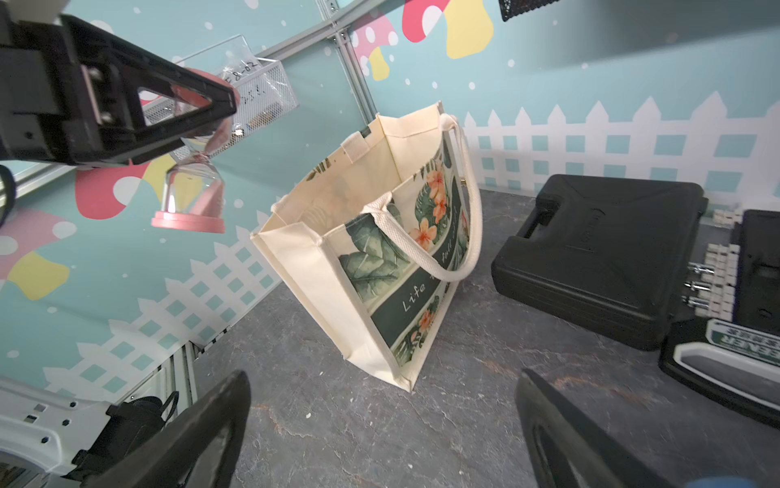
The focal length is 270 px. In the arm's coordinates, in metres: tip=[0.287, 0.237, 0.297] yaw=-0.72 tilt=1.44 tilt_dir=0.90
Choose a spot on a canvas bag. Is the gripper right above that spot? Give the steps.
Canvas bag: pixel (364, 241)
Going straight down, the gripper lands: below the picture
Error right in the picture ~ -0.044 m
Error up in the picture ~ 0.177 m
Picture right, in the arm's axes = (cos(yaw), sin(yaw)) = (cos(-0.72), sin(-0.72)) = (0.752, -0.659)
Picture up, in the arm's axes = (-sin(yaw), cos(yaw)) = (0.659, 0.752)
Move = error right * picture right + error up * picture up = -0.044 * (0.752, -0.659) + 0.177 * (0.659, 0.752) = (0.084, 0.162) m
Goal = tip + move = (0.287, 0.237) + (0.084, 0.162) = (0.371, 0.399) m
Distance to move = sqrt(0.084**2 + 0.162**2) = 0.182 m
Lined up (within 0.02 m)? 0.182 >= 0.02, so no
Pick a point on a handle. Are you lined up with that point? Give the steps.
Handle: pixel (396, 234)
Going straight down, the gripper lands: below the picture
Error right in the picture ~ -0.009 m
Error up in the picture ~ 0.169 m
Picture right, in the arm's axes = (cos(yaw), sin(yaw)) = (cos(-0.72), sin(-0.72)) = (0.752, -0.659)
Picture up, in the arm's axes = (-sin(yaw), cos(yaw)) = (0.659, 0.752)
Move = error right * picture right + error up * picture up = -0.009 * (0.752, -0.659) + 0.169 * (0.659, 0.752) = (0.105, 0.133) m
Goal = tip + move = (0.287, 0.237) + (0.105, 0.133) = (0.392, 0.370) m
Distance to move = sqrt(0.105**2 + 0.133**2) = 0.169 m
Lined up (within 0.02 m)? 0.169 >= 0.02, so no
